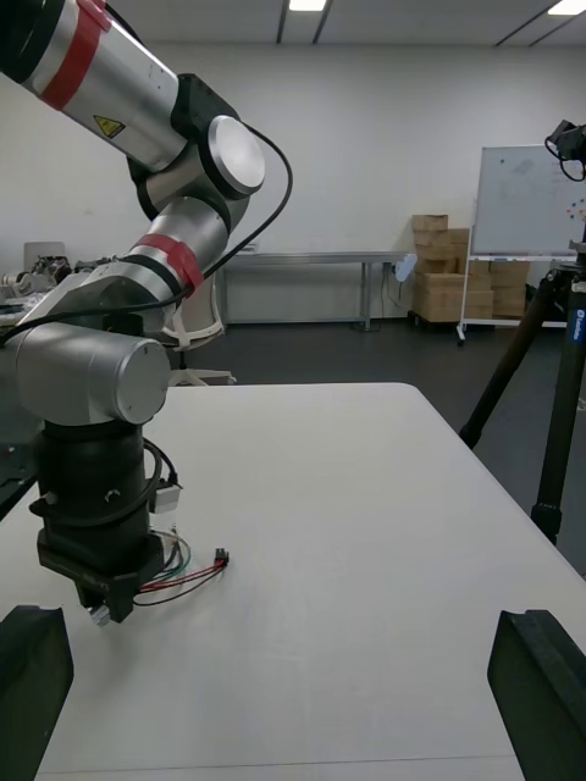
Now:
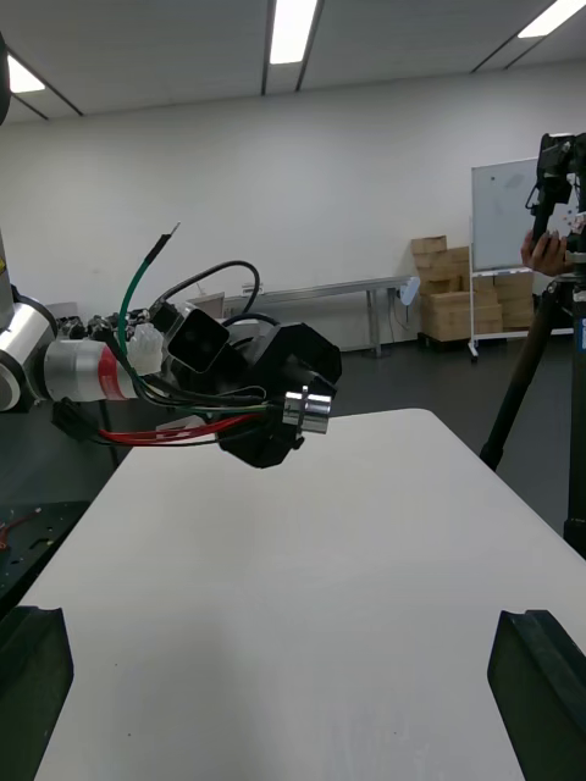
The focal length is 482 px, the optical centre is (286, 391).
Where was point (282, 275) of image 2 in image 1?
[279, 237]
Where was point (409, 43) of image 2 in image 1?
[436, 5]
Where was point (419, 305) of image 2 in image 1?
[413, 283]
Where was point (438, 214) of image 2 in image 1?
[443, 192]
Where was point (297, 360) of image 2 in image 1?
moved
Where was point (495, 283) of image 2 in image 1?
[490, 269]
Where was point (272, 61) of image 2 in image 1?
[292, 8]
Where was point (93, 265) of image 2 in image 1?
[85, 205]
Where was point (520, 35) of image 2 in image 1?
[550, 12]
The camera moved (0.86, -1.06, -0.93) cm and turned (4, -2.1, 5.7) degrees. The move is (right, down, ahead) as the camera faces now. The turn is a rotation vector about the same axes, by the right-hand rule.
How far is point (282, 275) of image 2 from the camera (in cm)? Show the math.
Same point in image 1: (279, 237)
Lens distortion: small
Without the rotation = (279, 237) rotated by (-4, 2.1, -5.7) degrees = (283, 274)
Shift in x = 283 − 282 = 1 px, too small to triangulate
Depth ≈ 540.2 cm
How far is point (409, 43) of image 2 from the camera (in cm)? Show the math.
Same point in image 1: (436, 5)
Lens distortion: too large to triangulate
Depth ≈ 433.4 cm
